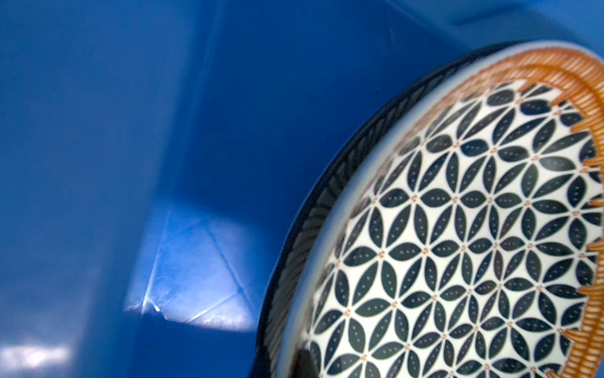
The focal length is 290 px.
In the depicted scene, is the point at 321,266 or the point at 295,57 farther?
the point at 295,57

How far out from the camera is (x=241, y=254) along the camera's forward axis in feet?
0.431

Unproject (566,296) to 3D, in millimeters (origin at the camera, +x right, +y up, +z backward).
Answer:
(149, -57, -181)

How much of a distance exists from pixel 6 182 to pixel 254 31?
0.337 feet

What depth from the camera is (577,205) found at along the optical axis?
6.76 inches

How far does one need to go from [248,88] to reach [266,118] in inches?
0.52

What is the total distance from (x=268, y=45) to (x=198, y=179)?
0.186 feet

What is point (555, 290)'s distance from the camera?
7.10 inches

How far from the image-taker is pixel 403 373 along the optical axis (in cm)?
15.5

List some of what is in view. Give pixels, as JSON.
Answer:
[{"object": "dark striped-rim plate", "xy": [317, 219]}]

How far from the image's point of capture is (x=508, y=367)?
0.178 m

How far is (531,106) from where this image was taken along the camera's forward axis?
0.459ft

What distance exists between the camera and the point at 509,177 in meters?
0.158

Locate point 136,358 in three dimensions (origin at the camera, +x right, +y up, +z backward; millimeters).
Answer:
(-74, -71, -125)

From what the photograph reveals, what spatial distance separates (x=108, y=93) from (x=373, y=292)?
0.436 ft

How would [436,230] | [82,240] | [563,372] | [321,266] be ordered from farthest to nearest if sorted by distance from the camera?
1. [563,372]
2. [436,230]
3. [82,240]
4. [321,266]

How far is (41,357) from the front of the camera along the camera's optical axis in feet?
0.369

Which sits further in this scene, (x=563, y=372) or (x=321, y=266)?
(x=563, y=372)
